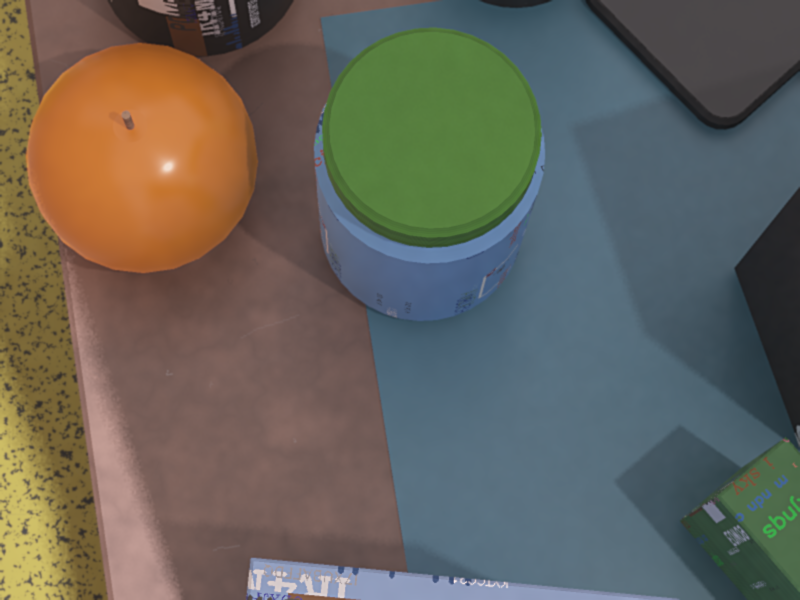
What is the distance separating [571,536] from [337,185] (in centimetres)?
14.8

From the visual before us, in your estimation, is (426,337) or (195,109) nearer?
(195,109)

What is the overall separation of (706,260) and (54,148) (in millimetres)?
209

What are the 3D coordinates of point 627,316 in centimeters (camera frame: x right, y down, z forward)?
(7.2, 0.5, 59.8)

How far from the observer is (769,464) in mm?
524

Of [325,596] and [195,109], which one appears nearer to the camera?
[325,596]

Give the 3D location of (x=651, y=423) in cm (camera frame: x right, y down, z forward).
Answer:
(7.9, 3.9, 59.1)

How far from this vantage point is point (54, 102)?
0.554 metres

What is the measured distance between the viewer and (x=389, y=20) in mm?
619

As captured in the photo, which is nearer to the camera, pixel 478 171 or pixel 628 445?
pixel 478 171

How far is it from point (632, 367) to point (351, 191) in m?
0.137

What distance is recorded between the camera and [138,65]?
55.2 cm

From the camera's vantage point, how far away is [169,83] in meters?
0.550

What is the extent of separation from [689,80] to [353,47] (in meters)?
0.110

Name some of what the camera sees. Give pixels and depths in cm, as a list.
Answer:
- jar (427, 172): 50.2 cm

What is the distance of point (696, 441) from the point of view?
590mm

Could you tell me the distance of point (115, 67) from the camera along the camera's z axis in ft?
1.811

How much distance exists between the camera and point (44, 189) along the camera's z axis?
55.4cm
